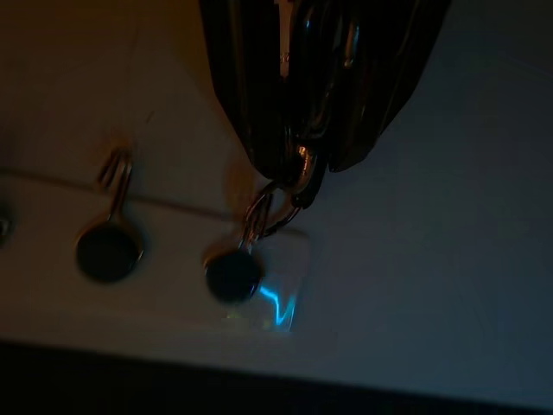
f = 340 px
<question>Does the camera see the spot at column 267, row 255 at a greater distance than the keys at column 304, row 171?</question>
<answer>yep</answer>
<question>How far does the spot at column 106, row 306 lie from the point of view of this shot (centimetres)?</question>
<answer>13.7 cm</answer>
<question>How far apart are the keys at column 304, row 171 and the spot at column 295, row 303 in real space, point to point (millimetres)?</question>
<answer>72 mm</answer>
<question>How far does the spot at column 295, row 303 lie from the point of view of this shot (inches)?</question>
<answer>5.8 in</answer>
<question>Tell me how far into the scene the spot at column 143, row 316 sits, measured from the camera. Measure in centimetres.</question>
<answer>14.0 cm</answer>
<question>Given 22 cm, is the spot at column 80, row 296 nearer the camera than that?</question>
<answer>yep</answer>
